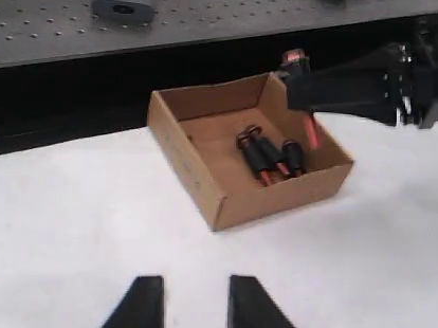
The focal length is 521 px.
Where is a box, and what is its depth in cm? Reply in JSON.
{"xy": [222, 199], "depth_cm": 44.2}
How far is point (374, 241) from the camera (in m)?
0.502
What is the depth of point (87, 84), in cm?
56.1
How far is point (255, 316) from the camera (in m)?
0.095
